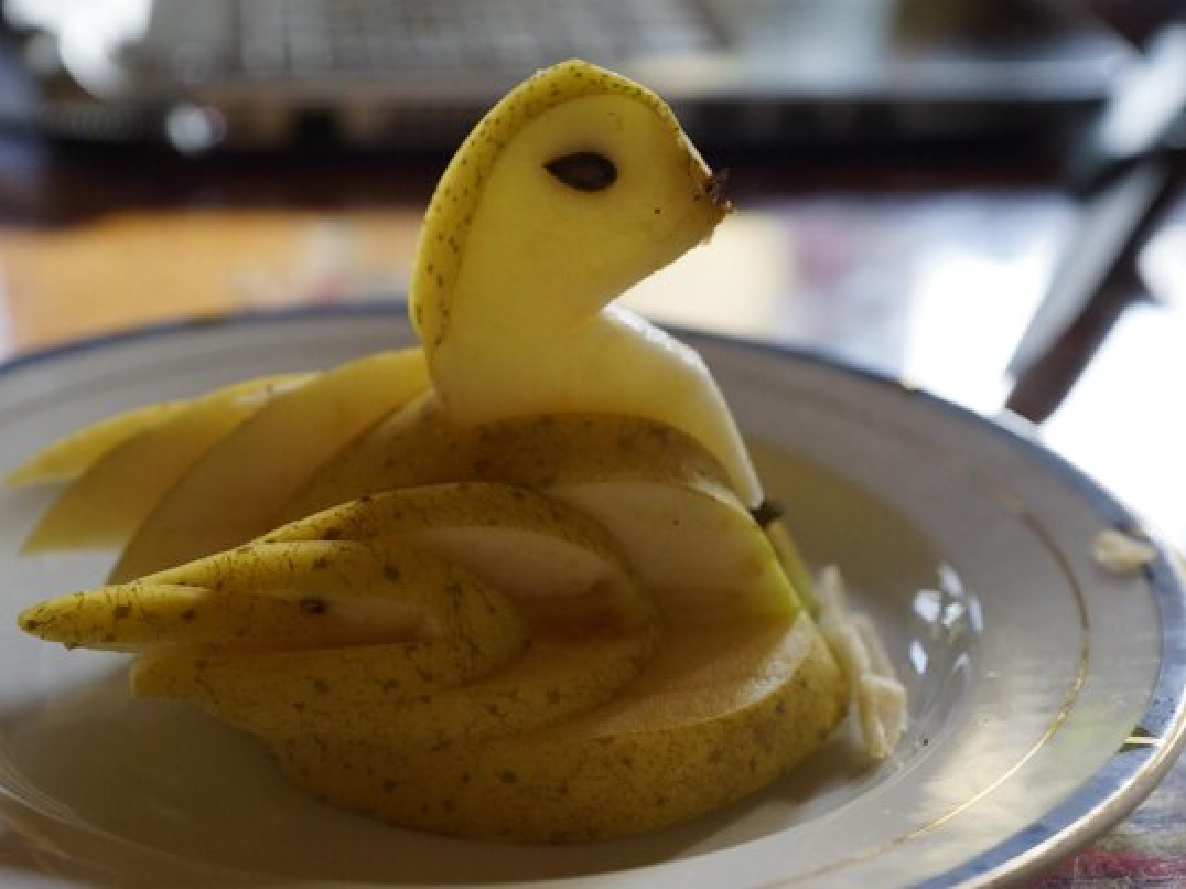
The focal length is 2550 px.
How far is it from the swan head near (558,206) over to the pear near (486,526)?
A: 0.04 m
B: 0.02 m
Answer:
A: 0.04 m
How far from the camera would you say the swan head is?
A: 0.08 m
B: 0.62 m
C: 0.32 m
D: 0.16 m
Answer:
C: 0.32 m
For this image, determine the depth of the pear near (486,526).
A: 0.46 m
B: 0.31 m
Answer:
B: 0.31 m
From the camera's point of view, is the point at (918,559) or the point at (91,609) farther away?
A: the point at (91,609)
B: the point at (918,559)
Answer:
B: the point at (918,559)
